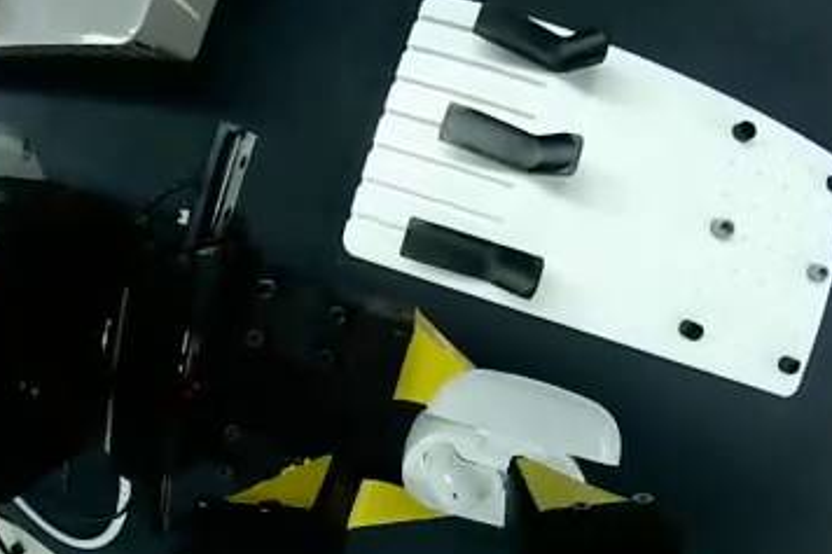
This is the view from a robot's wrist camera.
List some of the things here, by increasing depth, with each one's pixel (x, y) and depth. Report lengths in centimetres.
- black plastic handle: [515, 31], 22.8 cm
- black plastic handle: [517, 272], 23.1 cm
- black plastic handle: [468, 129], 23.3 cm

